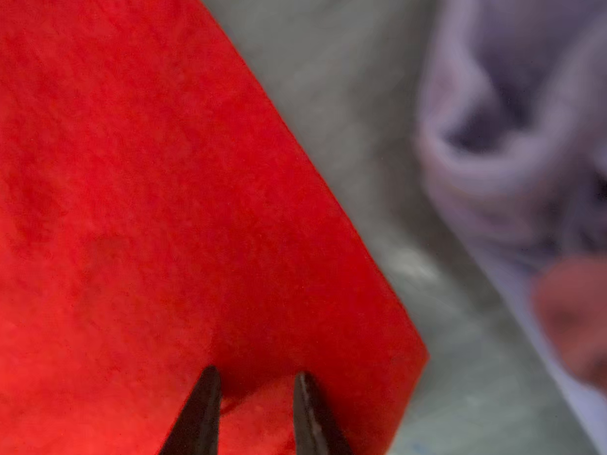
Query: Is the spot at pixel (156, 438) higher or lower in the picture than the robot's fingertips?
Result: lower
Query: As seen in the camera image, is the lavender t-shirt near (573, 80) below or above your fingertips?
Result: above
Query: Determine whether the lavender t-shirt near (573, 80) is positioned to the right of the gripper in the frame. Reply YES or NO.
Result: YES
